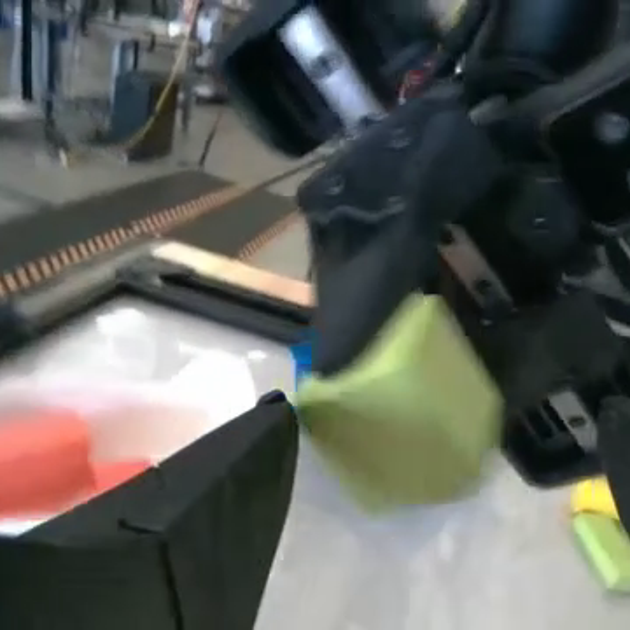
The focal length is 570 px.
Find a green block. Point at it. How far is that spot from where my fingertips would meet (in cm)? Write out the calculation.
Where the fingertips would meet: at (453, 419), depth: about 11.0 cm
Green block: at (396, 406), depth: about 10.7 cm
Forward = object depth - fingertip depth = 10.7 - 11.0 = -0.3 cm
Right of the fingertips: about -1.1 cm
Down from the fingertips: about -0.3 cm
Distance = sqrt(forward^2 + right^2 + down^2) = sqrt((-0.3)^2 + (-1.1)^2 + (-0.3)^2) = 1.2 cm
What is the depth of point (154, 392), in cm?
38.1
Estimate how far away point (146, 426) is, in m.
0.377
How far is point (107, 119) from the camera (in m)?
3.702
